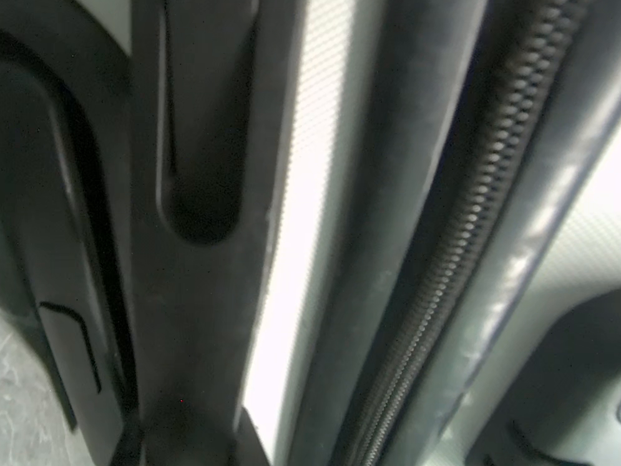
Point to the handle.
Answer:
(200, 320)

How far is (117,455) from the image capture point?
0.235 feet

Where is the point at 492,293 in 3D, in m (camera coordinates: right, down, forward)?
(0.029, 0.009, 0.084)

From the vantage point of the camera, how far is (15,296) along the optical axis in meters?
0.099

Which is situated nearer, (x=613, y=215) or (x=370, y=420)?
(x=613, y=215)

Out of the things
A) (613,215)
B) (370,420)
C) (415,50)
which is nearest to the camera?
(415,50)

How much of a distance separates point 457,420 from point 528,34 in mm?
84

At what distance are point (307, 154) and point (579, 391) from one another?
67 mm

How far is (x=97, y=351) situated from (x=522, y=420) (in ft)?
0.309

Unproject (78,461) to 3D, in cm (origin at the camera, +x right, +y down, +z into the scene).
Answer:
(-9.0, 8.4, 15.2)

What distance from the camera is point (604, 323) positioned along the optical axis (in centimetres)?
9.3

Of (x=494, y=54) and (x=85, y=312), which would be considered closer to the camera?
(x=494, y=54)

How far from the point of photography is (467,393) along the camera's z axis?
4.31 inches

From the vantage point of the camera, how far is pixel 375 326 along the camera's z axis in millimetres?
91

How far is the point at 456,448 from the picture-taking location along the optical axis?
0.124 meters

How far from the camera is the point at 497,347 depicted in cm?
10.1

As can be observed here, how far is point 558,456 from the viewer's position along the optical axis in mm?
107
